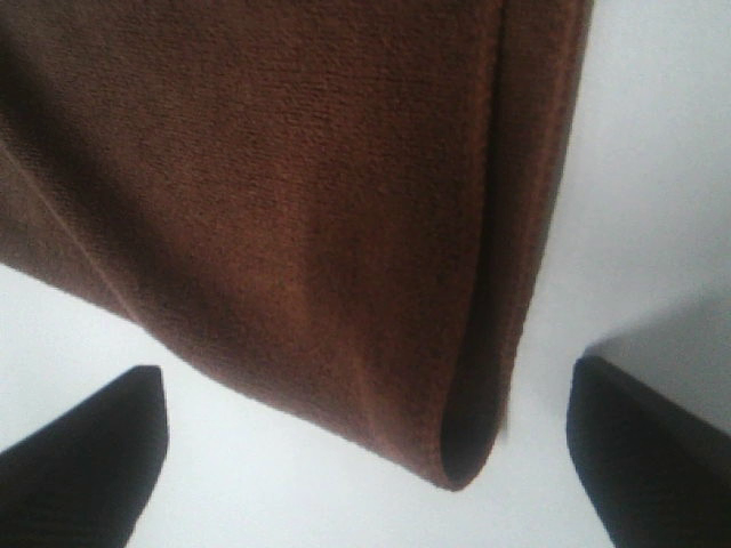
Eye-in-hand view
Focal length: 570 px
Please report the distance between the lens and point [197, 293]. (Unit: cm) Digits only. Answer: 15.8
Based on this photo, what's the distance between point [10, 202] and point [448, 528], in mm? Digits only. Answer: 173
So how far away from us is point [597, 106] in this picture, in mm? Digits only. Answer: 106
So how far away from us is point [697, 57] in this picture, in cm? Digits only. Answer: 9.6
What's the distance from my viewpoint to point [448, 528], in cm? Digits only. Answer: 15.9
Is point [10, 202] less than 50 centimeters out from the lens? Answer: Yes
